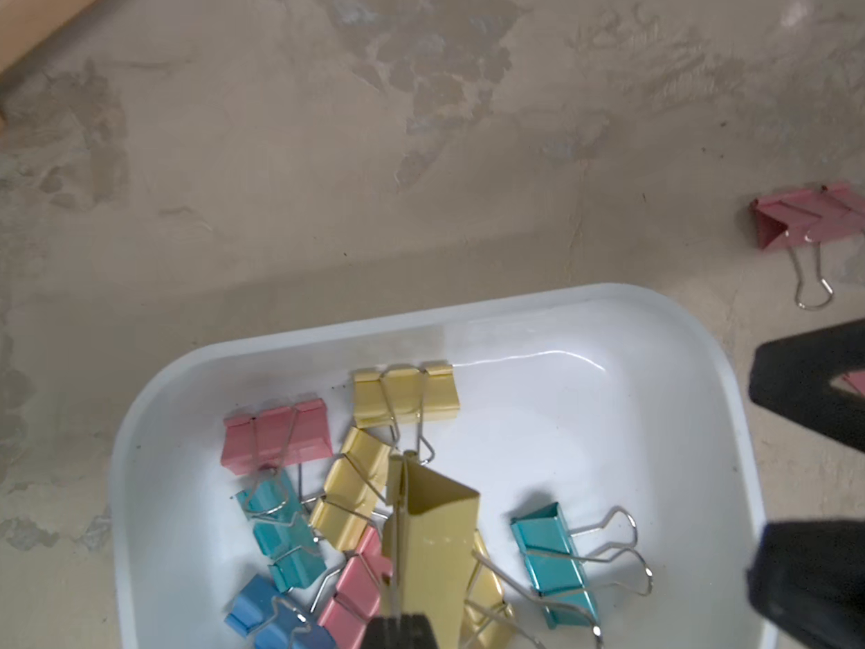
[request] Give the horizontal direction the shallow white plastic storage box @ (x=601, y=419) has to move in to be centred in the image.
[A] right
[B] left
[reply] [B]
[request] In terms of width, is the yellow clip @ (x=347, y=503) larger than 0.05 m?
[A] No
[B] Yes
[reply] [A]
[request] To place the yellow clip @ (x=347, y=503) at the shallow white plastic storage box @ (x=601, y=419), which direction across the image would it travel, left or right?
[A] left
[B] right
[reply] [B]
